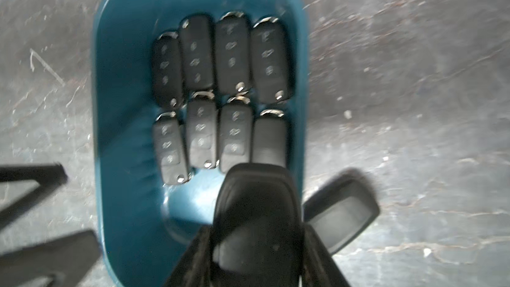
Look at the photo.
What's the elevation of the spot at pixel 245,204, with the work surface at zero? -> 11.9 cm
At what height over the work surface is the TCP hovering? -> 10.9 cm
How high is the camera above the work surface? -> 19.7 cm
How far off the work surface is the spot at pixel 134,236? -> 4.0 cm
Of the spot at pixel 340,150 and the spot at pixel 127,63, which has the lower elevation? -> The spot at pixel 340,150
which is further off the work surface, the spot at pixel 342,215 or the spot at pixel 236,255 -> The spot at pixel 236,255
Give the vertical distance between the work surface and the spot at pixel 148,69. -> 1.8 cm
